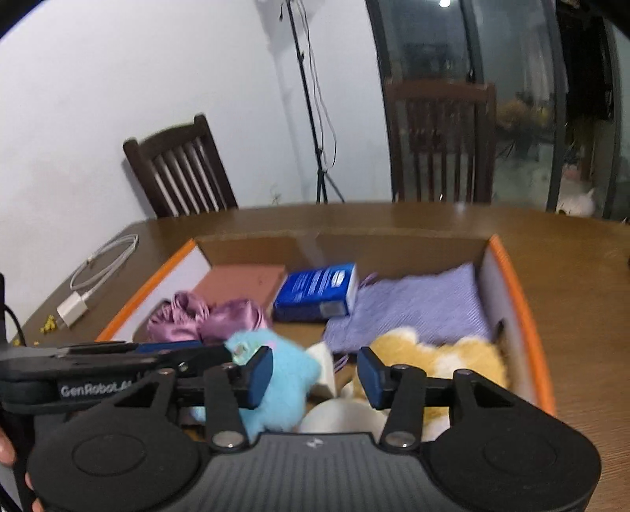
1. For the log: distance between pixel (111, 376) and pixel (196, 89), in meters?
1.179 m.
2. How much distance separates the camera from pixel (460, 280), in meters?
0.232 m.
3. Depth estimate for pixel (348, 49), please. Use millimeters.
1254 mm.
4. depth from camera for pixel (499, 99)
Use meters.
1.253 m.
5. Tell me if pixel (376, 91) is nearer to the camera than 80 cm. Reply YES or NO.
NO.
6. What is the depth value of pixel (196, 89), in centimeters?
88.5 cm.
